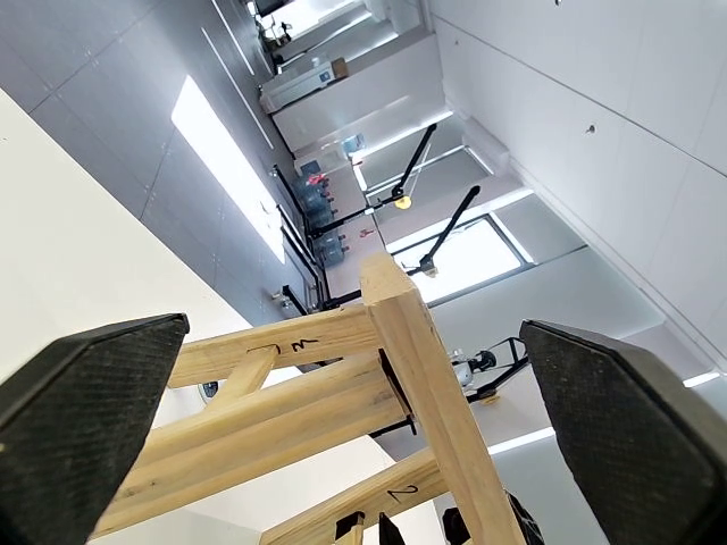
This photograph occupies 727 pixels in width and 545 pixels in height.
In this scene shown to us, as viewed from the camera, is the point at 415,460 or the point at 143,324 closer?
the point at 143,324

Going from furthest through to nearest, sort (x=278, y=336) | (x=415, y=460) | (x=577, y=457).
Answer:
(x=415, y=460)
(x=278, y=336)
(x=577, y=457)

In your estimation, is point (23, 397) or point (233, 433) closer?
point (23, 397)

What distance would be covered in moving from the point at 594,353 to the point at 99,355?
97 mm

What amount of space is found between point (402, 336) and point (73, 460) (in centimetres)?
6.7

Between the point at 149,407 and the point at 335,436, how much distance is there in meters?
0.09

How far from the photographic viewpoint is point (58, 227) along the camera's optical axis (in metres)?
0.28

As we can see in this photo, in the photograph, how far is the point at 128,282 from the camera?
0.33 m

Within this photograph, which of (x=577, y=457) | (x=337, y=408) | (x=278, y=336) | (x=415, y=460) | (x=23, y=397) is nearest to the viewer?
(x=23, y=397)

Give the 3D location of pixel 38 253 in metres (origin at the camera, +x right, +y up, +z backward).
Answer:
(-0.243, 0.033, -0.256)

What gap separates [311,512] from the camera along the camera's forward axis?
0.31 metres

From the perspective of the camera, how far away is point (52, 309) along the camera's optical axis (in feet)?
0.82

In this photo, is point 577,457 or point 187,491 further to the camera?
point 187,491

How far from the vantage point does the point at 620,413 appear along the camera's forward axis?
63 millimetres

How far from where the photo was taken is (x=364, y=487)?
286mm

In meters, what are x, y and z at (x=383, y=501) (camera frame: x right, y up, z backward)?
(0.016, -0.164, -0.278)

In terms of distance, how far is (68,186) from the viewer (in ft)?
1.00

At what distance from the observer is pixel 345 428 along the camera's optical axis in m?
0.15

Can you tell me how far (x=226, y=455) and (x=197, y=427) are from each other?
0.02m

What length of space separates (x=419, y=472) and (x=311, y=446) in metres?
0.15

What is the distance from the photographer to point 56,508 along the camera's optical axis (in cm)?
5.5

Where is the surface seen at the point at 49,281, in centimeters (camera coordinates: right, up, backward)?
(-23.4, 1.2, -25.7)

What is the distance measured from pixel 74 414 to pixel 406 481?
26.2 centimetres
